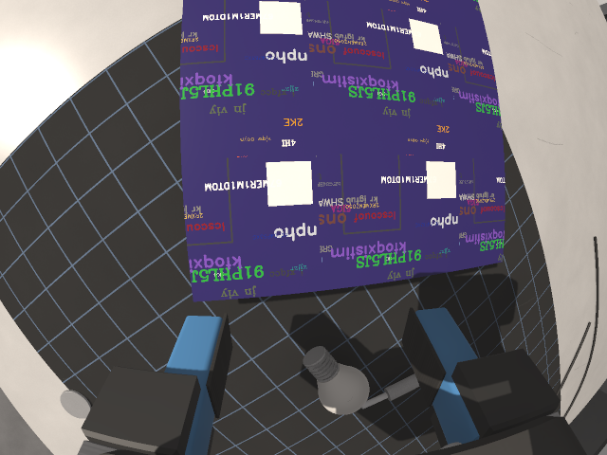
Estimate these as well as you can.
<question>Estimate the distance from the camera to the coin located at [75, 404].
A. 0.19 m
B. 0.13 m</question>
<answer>B. 0.13 m</answer>
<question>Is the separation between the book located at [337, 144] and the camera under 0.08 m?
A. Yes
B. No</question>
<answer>B. No</answer>
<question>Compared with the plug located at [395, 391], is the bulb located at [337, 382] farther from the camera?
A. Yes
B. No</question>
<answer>B. No</answer>
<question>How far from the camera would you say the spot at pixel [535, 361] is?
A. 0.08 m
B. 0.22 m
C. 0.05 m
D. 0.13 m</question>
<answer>B. 0.22 m</answer>
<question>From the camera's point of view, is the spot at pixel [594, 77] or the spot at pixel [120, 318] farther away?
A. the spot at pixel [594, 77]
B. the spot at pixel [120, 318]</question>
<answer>A. the spot at pixel [594, 77]</answer>
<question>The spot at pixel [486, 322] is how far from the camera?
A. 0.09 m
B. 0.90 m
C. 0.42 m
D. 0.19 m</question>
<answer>D. 0.19 m</answer>
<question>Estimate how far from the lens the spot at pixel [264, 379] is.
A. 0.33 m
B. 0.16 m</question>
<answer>B. 0.16 m</answer>
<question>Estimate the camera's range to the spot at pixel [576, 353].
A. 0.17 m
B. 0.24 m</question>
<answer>B. 0.24 m</answer>
